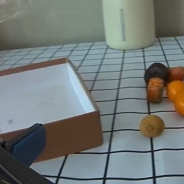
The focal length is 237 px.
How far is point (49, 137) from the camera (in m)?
0.229
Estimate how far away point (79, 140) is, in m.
0.244
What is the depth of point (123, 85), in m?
0.408
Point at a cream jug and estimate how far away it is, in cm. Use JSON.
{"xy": [128, 6], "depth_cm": 55.5}
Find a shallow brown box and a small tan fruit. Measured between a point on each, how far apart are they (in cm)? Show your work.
Shallow brown box: pixel (73, 129), depth ≈ 23.7 cm
Small tan fruit: pixel (151, 126), depth ≈ 26.0 cm
Difference across the image ≈ 8.4 cm
Depth difference = 26.0 − 23.7 = 2.3 cm
Straight-line distance = √(difference across the image² + depth difference²) = √(8.4² + 2.3²) = 8.7 cm
